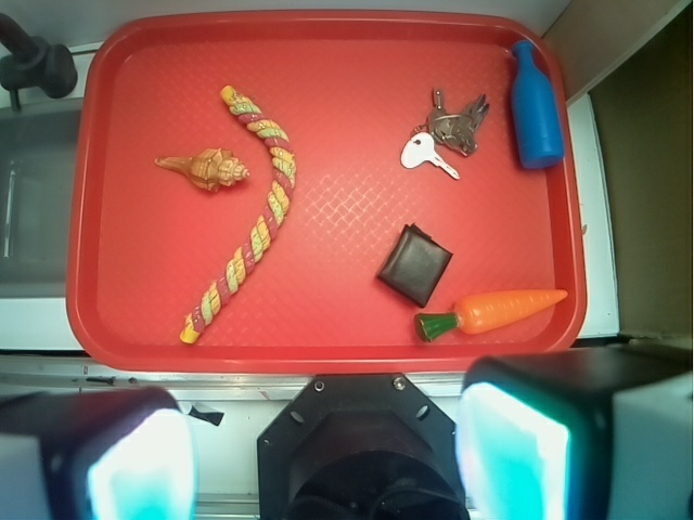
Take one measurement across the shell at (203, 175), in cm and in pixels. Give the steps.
Physical size ≈ 2.8 cm
Opposite edges: (199, 152), (206, 190)
Apparent size = sqrt((206 - 199)^2 + (190 - 152)^2) = 39 px
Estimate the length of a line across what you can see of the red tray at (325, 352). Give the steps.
Physical size ≈ 40.5 cm
Opposite edges: (75, 192), (576, 192)
Apparent size = 576 - 75 = 501 px
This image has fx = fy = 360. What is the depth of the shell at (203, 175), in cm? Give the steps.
Depth = focal length * physical size / apparent size = 360 * 2.8 / 39 = 25.8 cm
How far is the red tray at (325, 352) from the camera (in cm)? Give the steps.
Depth = focal length * physical size / apparent size = 360 * 40.5 / 501 = 29.1 cm
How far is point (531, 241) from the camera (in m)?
0.288
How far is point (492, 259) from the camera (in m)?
0.286
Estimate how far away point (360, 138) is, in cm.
29.2
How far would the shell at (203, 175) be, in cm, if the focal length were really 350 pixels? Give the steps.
Depth = focal length * physical size / apparent size = 350 * 2.8 / 39 = 25.1 cm
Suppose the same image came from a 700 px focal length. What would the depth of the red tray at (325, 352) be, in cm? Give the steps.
Depth = focal length * physical size / apparent size = 700 * 40.5 / 501 = 56.6 cm
